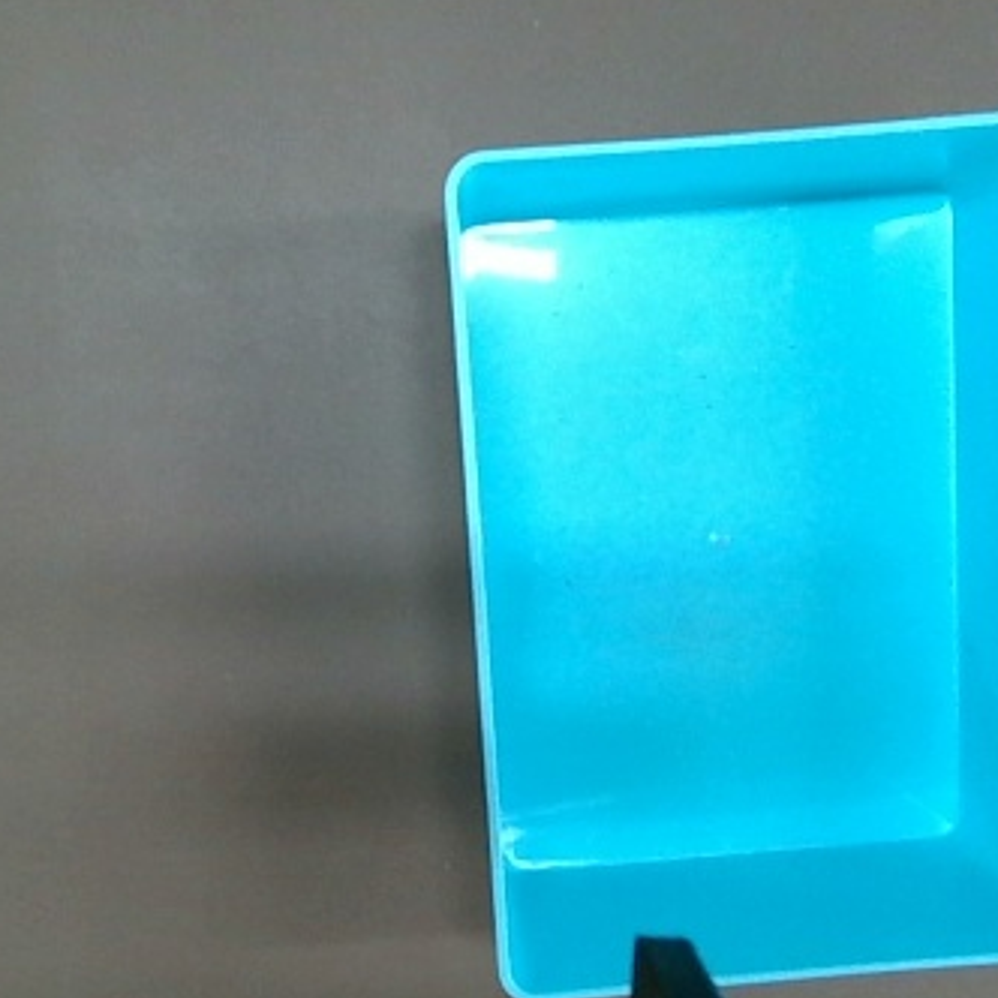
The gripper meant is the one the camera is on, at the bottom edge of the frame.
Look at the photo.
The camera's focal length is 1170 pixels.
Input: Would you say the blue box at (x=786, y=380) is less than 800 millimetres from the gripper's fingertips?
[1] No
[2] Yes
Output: 2
